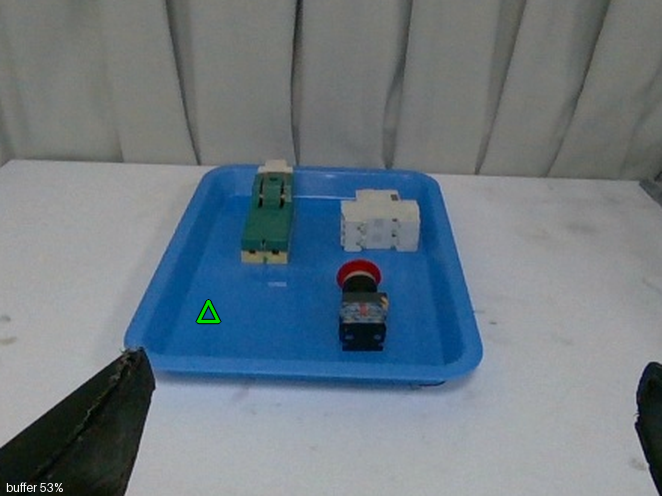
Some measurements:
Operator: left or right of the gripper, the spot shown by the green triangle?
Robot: left
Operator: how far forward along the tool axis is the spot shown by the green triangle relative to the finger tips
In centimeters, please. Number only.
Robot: 33.7
